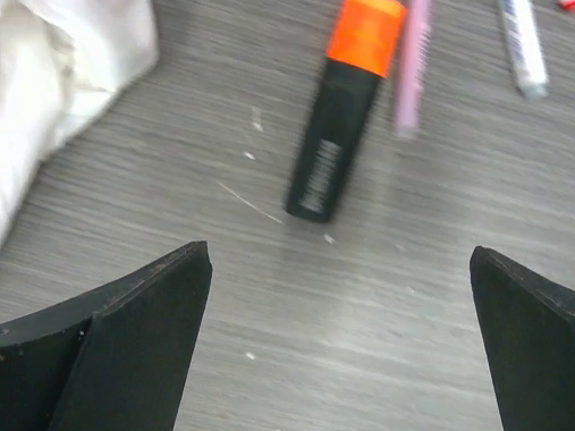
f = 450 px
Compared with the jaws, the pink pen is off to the right.
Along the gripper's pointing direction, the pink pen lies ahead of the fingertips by 0.108 metres.
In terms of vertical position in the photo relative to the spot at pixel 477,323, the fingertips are further up.
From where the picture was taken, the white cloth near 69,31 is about 0.163 metres away.
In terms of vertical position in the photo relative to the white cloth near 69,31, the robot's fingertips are further down.
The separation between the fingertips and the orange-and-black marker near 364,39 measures 0.098 metres.
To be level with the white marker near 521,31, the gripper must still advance 0.106 metres.
